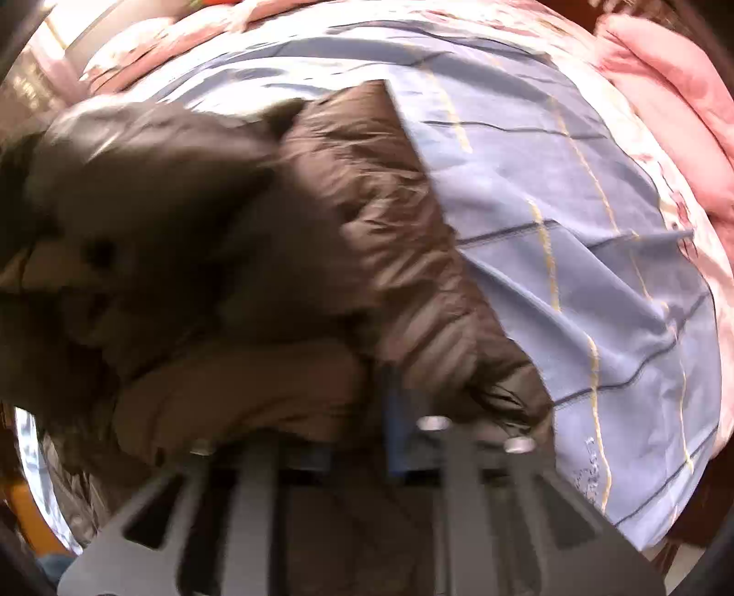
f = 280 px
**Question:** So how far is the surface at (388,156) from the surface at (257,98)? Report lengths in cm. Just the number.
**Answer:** 30.5

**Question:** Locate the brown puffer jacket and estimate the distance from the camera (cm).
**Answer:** (376,219), 14.0 cm

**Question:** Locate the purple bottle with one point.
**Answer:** Not visible.

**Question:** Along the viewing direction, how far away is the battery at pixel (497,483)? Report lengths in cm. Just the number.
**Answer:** Not in this picture.

